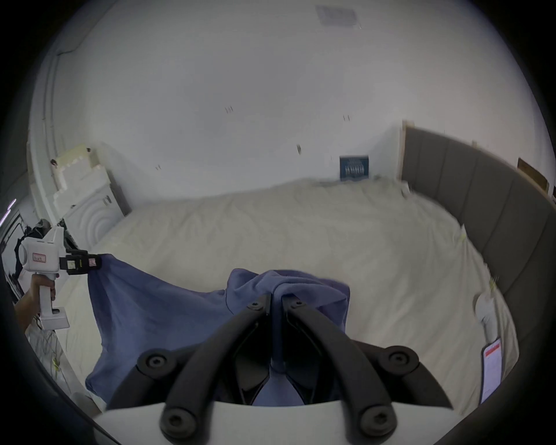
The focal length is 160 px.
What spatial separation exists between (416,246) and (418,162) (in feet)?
1.560

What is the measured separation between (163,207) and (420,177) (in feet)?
4.924

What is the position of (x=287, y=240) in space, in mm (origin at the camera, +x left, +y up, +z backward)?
(-28, -54, -495)

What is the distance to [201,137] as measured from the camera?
2.709 ft

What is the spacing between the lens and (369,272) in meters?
0.343

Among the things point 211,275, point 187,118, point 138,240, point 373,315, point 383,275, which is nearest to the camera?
point 373,315

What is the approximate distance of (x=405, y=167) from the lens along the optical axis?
668mm

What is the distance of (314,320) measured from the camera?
71 mm

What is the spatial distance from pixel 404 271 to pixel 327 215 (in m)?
0.324

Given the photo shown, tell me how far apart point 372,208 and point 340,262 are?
0.293 metres

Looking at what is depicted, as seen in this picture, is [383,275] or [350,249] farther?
[350,249]

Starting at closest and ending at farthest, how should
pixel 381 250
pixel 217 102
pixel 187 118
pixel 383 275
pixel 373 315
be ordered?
pixel 373 315 < pixel 383 275 < pixel 381 250 < pixel 217 102 < pixel 187 118

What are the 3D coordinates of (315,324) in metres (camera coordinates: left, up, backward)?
(-0.017, -0.048, -0.067)

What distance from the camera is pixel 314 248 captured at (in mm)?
447

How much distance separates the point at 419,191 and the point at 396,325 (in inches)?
25.12

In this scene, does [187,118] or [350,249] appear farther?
[187,118]

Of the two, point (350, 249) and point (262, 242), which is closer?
point (350, 249)

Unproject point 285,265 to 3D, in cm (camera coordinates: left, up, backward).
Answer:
(-1.9, -11.0, -41.5)

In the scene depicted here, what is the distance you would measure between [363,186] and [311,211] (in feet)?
1.152

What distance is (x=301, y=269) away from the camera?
0.394 m

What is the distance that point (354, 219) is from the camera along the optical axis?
1.706ft

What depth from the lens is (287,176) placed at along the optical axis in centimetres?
92.5

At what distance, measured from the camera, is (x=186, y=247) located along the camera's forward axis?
542 mm
